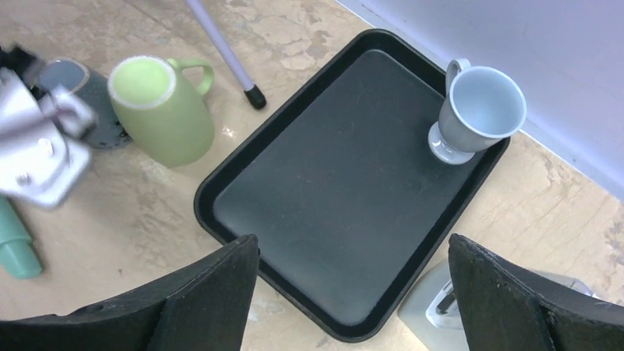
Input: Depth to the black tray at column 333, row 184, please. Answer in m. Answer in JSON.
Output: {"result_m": 0.42}
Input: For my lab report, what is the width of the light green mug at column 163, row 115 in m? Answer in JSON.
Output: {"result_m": 0.09}
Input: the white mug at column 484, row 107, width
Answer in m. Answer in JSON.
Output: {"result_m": 0.08}
